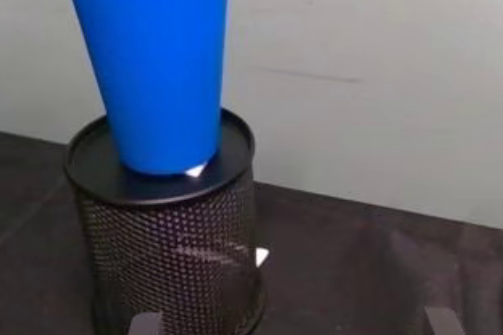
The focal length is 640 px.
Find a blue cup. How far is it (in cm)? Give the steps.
Pixel: (157, 58)
Opposite edges: (91, 63), (223, 63)
Span in the image = 223 - 91 = 132 px
Real span ≈ 5.2 cm
Depth = focal length × real span / span in the image = 640 × 5.2 / 132 = 25.2 cm
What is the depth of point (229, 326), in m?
0.301
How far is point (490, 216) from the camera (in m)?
0.678
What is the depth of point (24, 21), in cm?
81.0
